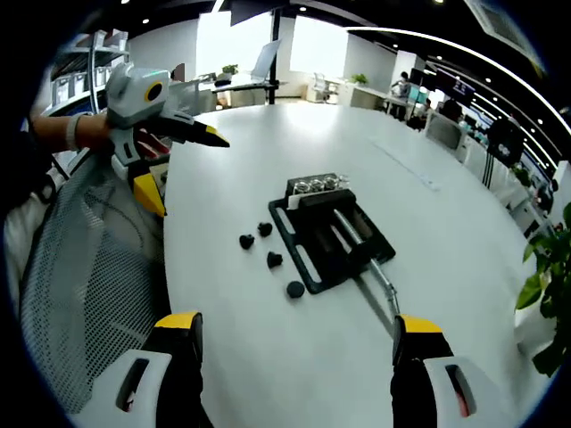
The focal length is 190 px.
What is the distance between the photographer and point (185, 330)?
0.10 m

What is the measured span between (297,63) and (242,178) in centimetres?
478.8

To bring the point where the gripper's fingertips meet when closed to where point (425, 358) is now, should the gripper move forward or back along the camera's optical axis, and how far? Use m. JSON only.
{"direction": "back", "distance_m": 0.052}

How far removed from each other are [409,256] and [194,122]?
0.38 meters

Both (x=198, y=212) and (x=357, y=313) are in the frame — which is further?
(x=198, y=212)

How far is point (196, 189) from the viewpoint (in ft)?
0.98

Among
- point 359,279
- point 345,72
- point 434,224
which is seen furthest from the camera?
point 345,72

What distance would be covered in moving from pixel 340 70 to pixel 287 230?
5.34m

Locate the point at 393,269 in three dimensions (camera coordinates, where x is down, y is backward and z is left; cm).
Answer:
(6.0, -23.3, -13.7)

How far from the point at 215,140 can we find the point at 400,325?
1.035 ft

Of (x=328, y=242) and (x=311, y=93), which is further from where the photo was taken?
(x=311, y=93)

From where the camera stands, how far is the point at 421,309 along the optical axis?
19.2 centimetres

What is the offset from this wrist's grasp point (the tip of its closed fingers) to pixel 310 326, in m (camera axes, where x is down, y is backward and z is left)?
(0.043, -0.052, -0.013)

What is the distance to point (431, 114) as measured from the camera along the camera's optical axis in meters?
1.40

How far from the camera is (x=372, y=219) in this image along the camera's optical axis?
0.961 feet

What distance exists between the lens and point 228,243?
0.23m

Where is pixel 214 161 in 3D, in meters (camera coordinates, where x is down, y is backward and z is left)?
(-0.139, -0.365, 0.173)

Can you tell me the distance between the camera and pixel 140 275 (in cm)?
18.9

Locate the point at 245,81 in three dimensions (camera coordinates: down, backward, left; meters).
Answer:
(-0.782, -0.778, 0.265)

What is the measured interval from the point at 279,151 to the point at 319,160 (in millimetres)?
95

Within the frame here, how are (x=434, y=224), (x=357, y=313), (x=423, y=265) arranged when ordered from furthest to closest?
(x=434, y=224) → (x=423, y=265) → (x=357, y=313)

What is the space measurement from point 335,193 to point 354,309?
0.15m

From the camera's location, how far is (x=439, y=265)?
0.793 ft

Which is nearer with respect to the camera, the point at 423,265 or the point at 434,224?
the point at 423,265

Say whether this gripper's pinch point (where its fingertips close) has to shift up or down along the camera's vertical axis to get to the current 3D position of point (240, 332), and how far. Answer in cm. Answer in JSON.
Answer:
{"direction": "down", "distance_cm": 4.6}

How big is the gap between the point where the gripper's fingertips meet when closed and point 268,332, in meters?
0.07

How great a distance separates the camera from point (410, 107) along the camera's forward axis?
9.377ft
